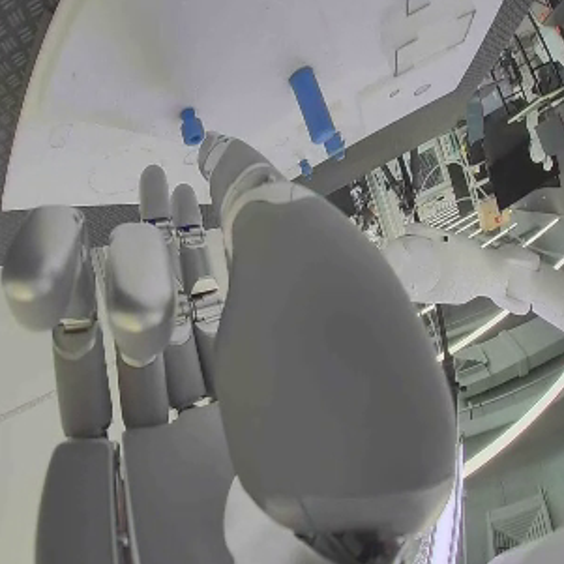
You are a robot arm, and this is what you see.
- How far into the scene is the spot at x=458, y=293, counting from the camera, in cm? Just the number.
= 38.3
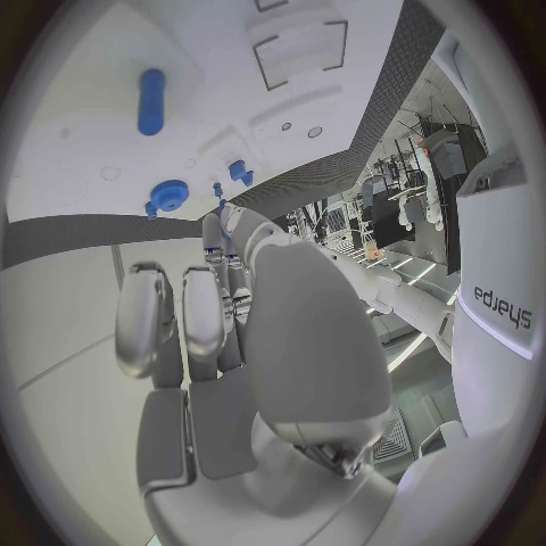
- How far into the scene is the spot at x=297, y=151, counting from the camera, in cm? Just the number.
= 22.2
